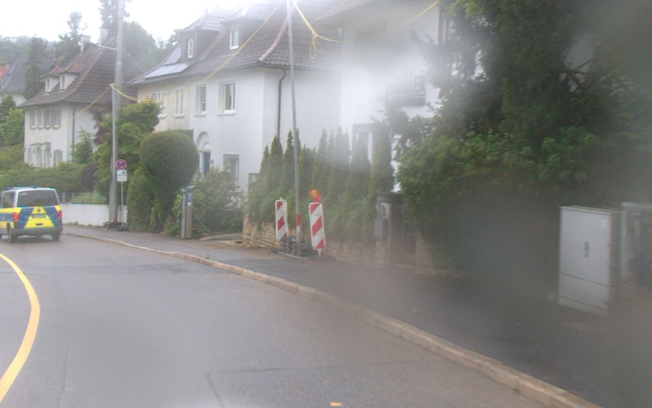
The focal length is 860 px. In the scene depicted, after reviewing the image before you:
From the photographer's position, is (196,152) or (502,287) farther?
(196,152)

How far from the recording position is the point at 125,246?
3073 cm

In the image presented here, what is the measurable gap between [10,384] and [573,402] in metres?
5.09

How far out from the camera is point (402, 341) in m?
9.79

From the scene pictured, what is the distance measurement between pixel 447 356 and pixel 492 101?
7.48 meters

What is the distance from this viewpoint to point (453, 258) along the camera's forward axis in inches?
592

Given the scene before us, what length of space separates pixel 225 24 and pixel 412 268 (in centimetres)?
2760

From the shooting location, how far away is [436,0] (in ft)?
35.3

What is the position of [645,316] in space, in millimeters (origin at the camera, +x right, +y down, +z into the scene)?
(3576, 1199, 9780)

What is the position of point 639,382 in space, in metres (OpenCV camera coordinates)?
(2.59, 1.41, 7.21)

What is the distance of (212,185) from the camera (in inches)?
1247

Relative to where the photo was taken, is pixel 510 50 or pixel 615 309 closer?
pixel 615 309

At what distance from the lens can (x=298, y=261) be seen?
19.8 meters

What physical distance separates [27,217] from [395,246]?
18505 millimetres

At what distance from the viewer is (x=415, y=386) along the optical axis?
776cm

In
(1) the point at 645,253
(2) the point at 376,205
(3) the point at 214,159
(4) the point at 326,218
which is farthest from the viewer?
(3) the point at 214,159

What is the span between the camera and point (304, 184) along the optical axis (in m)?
21.9

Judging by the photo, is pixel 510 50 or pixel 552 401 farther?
pixel 510 50

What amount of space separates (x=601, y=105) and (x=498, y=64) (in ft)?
6.04

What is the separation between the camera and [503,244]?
47.4ft

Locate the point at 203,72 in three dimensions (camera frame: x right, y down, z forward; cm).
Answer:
(-552, -565, 3861)

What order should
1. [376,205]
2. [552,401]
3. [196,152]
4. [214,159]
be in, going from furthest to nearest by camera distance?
1. [214,159]
2. [196,152]
3. [376,205]
4. [552,401]

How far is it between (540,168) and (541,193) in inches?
15.8
